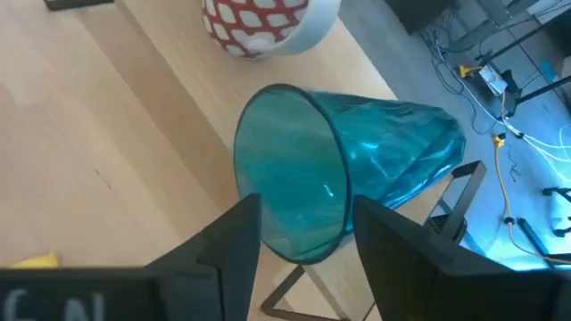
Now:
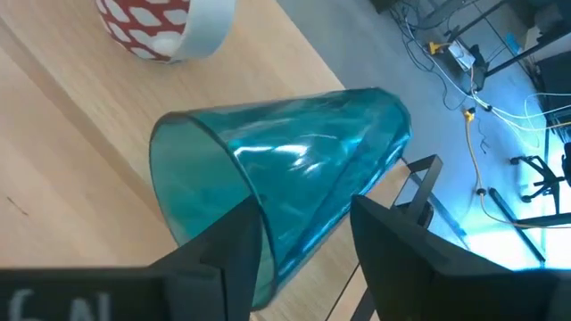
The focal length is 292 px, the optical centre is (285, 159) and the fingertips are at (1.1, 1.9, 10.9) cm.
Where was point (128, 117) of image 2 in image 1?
[221, 102]
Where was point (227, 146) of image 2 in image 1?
[334, 126]
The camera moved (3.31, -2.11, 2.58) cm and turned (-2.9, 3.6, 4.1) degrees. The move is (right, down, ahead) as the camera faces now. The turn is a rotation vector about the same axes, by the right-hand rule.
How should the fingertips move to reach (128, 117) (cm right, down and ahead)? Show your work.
Match in image 1: (221, 102)
Lens distortion: small
With the camera's turn undone = (221, 102) rotated by (2.9, -3.6, -4.1) degrees = (196, 91)
Parallax in x = 196 - 128 = 68 px
Pixels from centre = 196 - 285 = -89 px
Depth = (focal length * move right - pixels from centre * move ahead) / parallax = (292 * 3.31 - (-89) * 2.58) / 68 = (966.52 - (-229.62)) / 68 = 1196.14 / 68 = 17.6 cm
Right of the camera ≈ -9.6 cm
Down from the camera ≈ -2.6 cm
Offset = (right, down, depth) - fingertips = (-9.6, -2.6, 17.6) - (1.1, 1.9, 10.9) = (-10.7, -4.5, 6.7) cm
Is that point where the fingertips would close? no
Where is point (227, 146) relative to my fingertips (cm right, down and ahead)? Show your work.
Match in image 1: (334, 126)
Lens distortion: small
With the camera's turn undone = (334, 126) rotated by (2.9, -3.6, -4.1) degrees = (313, 109)
Parallax in x = 313 - 227 = 86 px
Pixels from centre = 313 - 285 = 28 px
Depth = (focal length * move right - pixels from centre * move ahead) / parallax = (292 * 3.31 - 28 * 2.58) / 86 = (966.52 - 72.24) / 86 = 894.28 / 86 = 10.4 cm
Right of the camera = (x - centre x) * depth / focal length = (227 - 285) * 10.4 / 292 = -2.1 cm
Down from the camera = (y - centre y) * depth / focal length = (146 - 159) * 10.4 / 292 = -0.5 cm
Offset = (right, down, depth) - fingertips = (-2.1, -0.5, 10.4) - (1.1, 1.9, 10.9) = (-3.2, -2.4, -0.5) cm
Is that point where the fingertips would close? no
